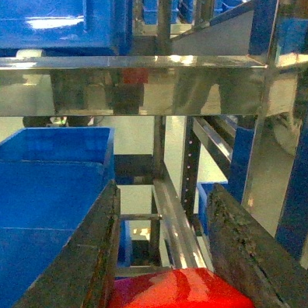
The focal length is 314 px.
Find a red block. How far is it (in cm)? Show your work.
Position in the image: (180, 291)
Edge pixels: (113, 287), (234, 287)
Span in the image = 234 - 113 = 121 px
Actual span ≈ 2.9 cm
Depth = focal length * actual span / span in the image = 314 * 2.9 / 121 = 7.5 cm
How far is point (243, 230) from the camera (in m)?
0.076
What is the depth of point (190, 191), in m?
1.010
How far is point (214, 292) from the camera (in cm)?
7.3
